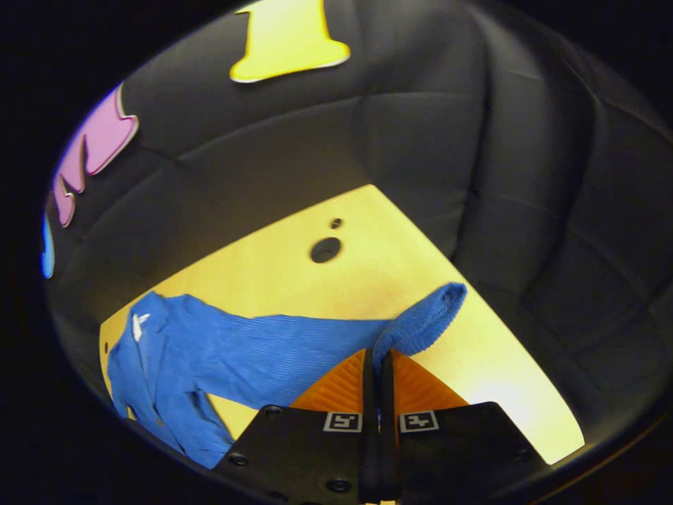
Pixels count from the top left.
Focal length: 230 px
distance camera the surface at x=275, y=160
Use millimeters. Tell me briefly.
Estimated at 331 millimetres.

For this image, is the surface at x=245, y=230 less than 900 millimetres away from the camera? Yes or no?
yes

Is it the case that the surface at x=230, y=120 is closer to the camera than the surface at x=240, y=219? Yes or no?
yes

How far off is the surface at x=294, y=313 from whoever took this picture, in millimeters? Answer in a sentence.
Its depth is about 236 millimetres.

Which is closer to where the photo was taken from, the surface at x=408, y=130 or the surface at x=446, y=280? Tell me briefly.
The surface at x=446, y=280, it seems.

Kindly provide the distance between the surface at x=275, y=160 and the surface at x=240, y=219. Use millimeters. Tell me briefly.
143 millimetres

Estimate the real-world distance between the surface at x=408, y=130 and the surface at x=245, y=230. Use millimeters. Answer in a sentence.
That's roughly 374 millimetres.

